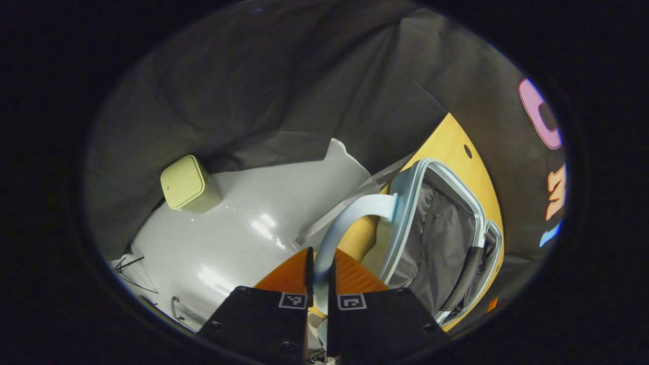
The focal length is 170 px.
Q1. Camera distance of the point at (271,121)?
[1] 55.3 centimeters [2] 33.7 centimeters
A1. 1

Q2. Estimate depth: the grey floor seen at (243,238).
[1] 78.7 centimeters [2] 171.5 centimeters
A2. 1

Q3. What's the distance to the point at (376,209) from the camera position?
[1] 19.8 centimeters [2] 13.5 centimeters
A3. 2

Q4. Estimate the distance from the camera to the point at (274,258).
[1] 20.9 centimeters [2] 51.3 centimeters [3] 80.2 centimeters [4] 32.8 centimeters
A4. 3

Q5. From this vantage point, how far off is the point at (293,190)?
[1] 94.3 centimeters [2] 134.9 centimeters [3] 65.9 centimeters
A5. 1

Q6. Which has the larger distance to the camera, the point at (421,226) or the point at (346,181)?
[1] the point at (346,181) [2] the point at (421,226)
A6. 1

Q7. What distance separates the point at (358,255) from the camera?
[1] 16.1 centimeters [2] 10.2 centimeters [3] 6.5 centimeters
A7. 1

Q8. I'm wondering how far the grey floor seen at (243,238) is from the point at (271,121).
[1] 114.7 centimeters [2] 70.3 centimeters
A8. 2

